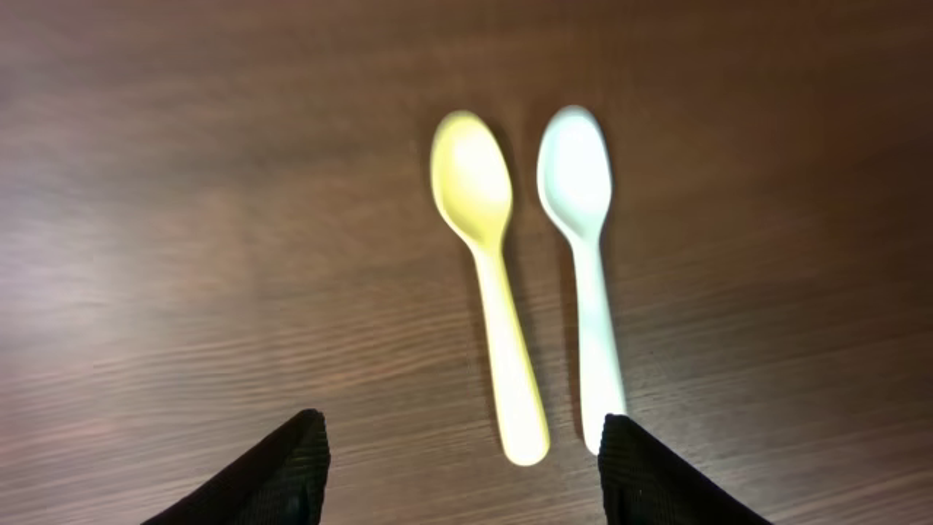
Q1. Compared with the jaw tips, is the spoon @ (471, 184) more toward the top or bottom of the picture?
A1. Top

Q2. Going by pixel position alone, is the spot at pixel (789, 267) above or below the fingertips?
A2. Above

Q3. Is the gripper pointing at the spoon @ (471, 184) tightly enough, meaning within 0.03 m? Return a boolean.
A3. True

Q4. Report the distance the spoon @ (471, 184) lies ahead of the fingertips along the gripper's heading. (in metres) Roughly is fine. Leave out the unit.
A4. 0.13

